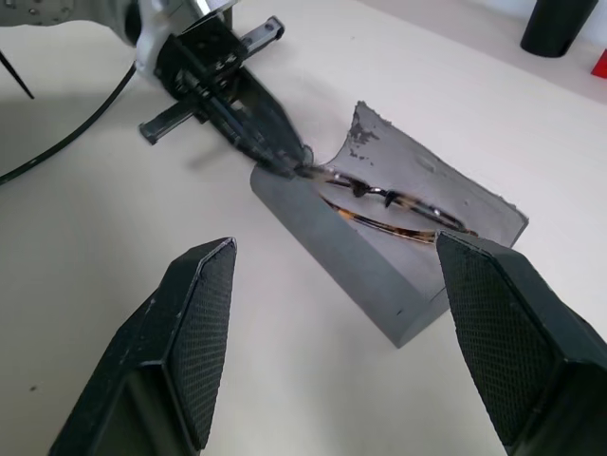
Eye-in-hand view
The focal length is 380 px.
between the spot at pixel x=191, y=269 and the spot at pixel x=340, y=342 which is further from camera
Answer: the spot at pixel x=340, y=342
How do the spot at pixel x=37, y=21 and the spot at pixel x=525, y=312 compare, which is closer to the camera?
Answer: the spot at pixel x=525, y=312
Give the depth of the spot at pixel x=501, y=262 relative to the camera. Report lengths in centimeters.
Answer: 7 centimeters
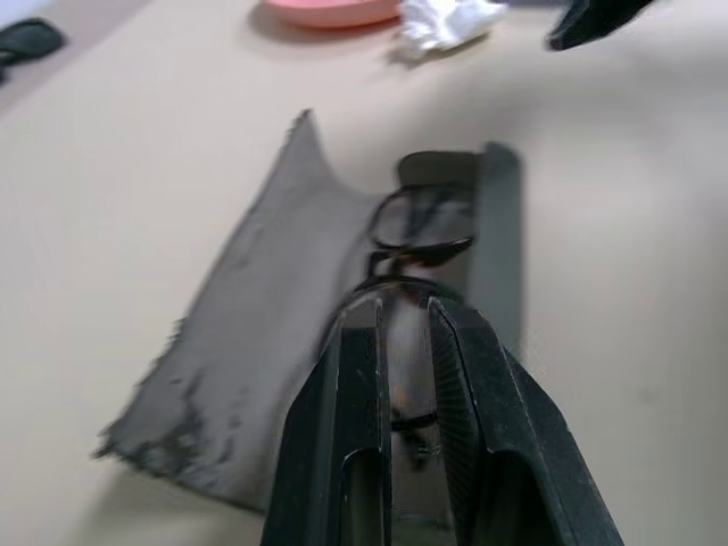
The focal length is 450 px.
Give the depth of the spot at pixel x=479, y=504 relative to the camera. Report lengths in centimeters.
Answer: 6 centimeters
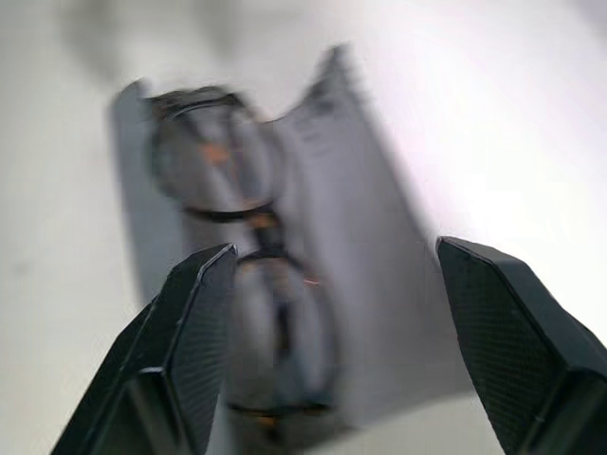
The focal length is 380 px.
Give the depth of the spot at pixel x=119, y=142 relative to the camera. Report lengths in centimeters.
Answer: 17 centimeters
